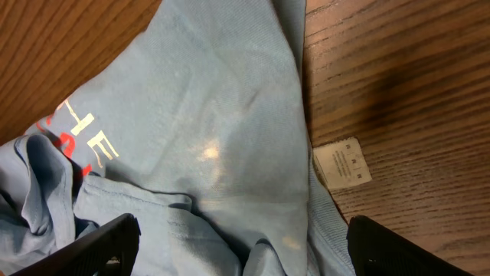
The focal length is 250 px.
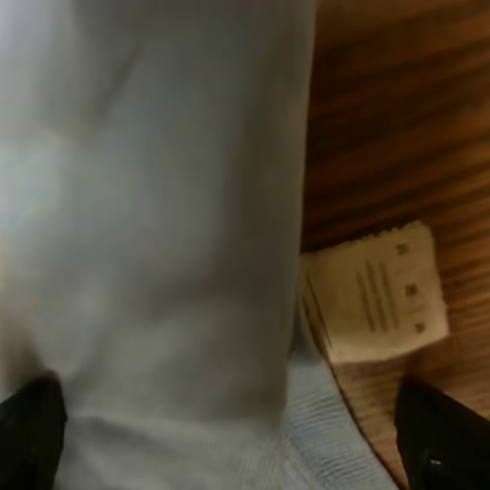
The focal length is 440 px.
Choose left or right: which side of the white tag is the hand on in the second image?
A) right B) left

B

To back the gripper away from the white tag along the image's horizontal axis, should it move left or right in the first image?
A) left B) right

A

